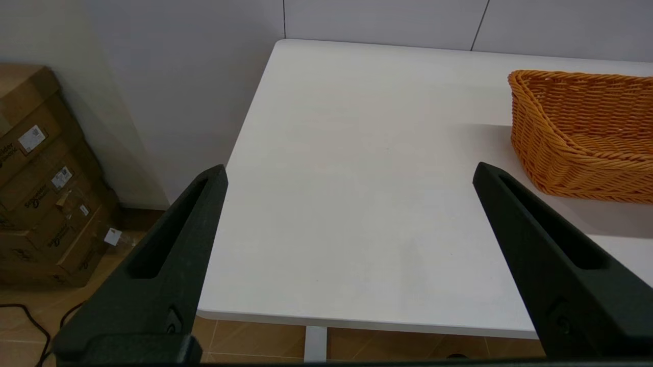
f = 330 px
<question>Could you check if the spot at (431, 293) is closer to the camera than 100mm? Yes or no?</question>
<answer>no</answer>
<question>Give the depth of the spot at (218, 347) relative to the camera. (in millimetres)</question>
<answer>approx. 852mm</answer>
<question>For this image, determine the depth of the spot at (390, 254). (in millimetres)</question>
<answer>approx. 331mm</answer>
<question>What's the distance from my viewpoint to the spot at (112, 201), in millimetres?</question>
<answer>approx. 1075mm</answer>
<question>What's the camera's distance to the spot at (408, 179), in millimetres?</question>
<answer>approx. 409mm</answer>
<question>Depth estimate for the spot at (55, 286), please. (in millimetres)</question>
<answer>approx. 976mm</answer>
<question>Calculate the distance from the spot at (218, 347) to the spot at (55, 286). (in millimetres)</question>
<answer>approx. 560mm</answer>
